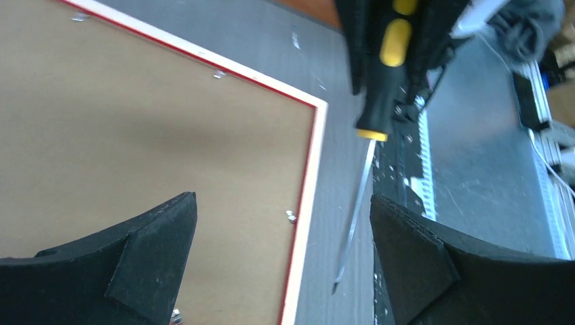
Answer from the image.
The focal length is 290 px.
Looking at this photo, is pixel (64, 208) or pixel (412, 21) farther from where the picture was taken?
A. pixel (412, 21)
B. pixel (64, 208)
B.

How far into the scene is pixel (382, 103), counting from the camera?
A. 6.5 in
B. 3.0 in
A.

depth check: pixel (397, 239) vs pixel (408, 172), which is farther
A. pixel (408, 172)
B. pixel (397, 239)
A.

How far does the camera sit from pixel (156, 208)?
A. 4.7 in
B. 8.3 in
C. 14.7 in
A.

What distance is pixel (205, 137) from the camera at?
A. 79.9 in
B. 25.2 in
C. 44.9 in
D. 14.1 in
D.

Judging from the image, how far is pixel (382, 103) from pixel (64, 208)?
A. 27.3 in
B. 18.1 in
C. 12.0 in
C.

